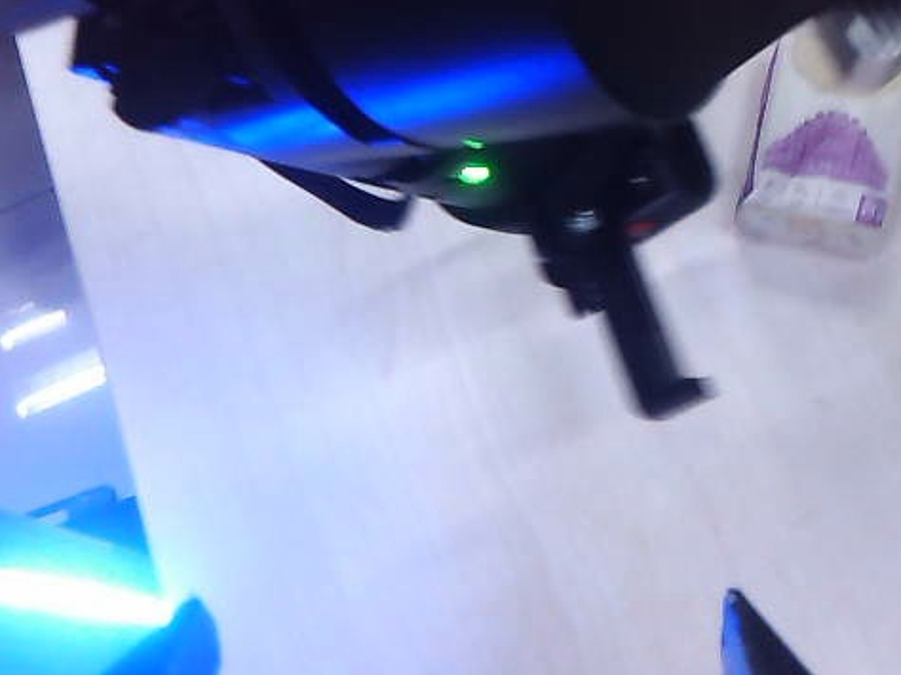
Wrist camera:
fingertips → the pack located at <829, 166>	0.250m
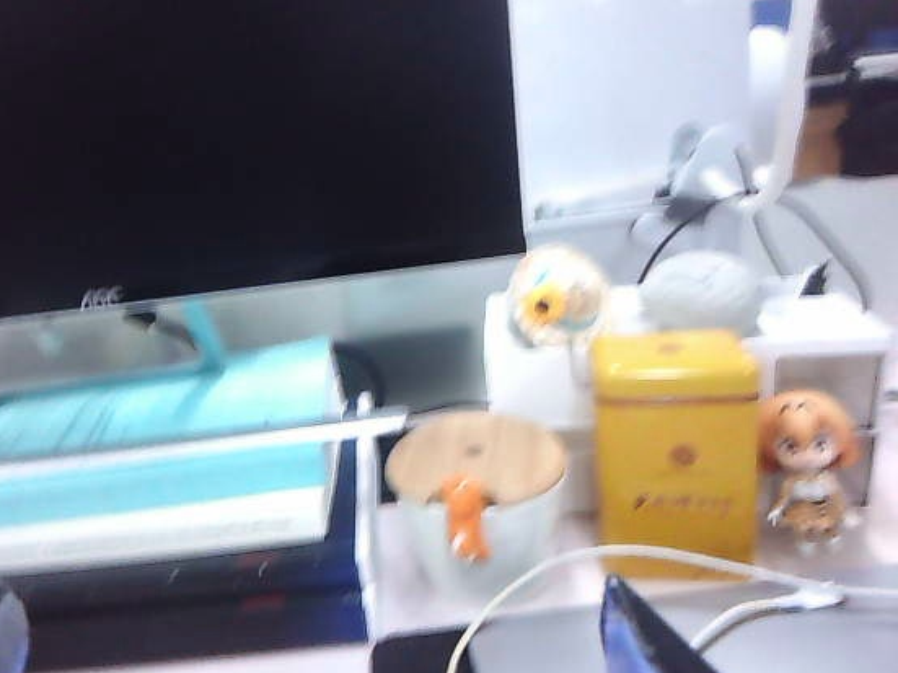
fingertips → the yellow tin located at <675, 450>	0.352m
